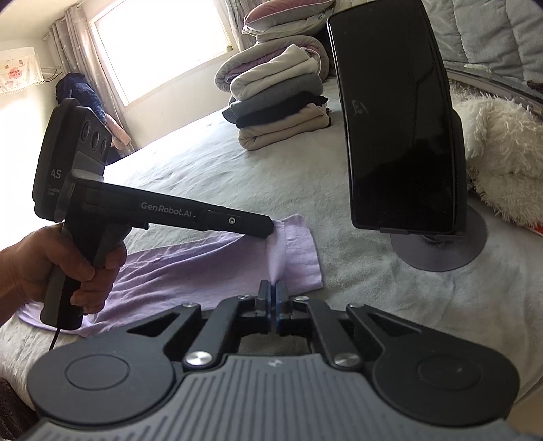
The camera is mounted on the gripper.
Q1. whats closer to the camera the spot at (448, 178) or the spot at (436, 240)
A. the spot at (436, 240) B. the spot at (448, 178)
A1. B. the spot at (448, 178)

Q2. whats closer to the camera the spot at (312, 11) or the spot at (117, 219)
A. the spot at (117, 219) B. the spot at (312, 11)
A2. A. the spot at (117, 219)

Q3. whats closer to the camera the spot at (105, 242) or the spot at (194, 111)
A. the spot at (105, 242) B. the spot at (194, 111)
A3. A. the spot at (105, 242)

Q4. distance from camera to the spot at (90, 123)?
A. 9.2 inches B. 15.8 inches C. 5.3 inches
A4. C. 5.3 inches

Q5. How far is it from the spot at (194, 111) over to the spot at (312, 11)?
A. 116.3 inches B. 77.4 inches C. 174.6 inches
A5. B. 77.4 inches

